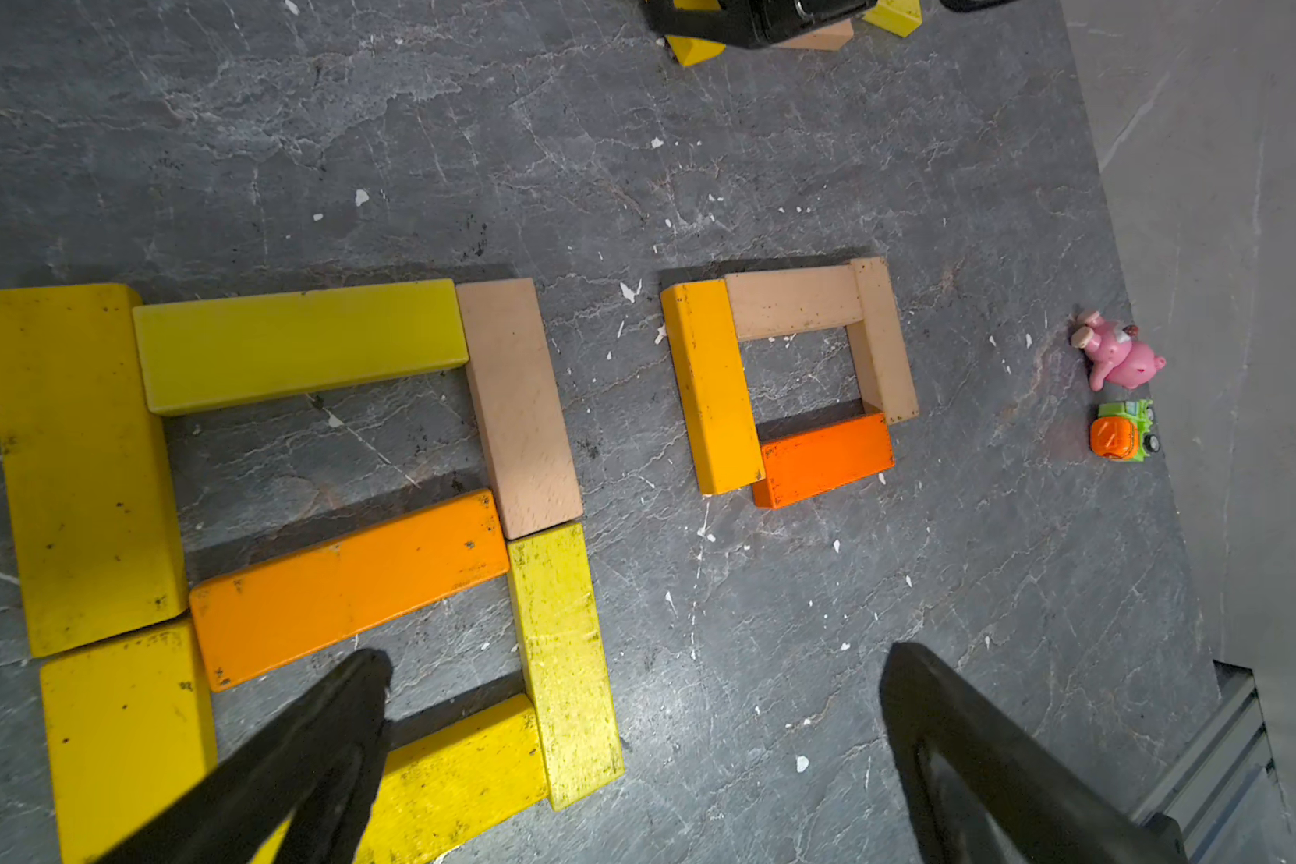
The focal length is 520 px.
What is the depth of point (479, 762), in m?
0.17
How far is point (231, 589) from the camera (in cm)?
15.1
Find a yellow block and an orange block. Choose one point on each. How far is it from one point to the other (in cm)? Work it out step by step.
Yellow block: at (238, 350), depth ≈ 15.8 cm
Orange block: at (295, 603), depth ≈ 15.7 cm
Gap in the image plane ≈ 7.4 cm
Depth gap = 15.8 - 15.7 = 0.1 cm
Distance = √(gap in the image plane² + depth gap²) = √(7.4² + 0.1²) = 7.4 cm
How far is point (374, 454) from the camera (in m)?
0.18
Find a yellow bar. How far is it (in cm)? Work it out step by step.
Pixel: (565, 669)
Edge pixels: (525, 673), (605, 659)
Apparent size = √((605 - 525)² + (673 - 659)²) = 81 px
Actual size ≈ 3.0 cm
Depth = focal length · actual size / apparent size = 520 · 3.0 / 81 = 19.3 cm
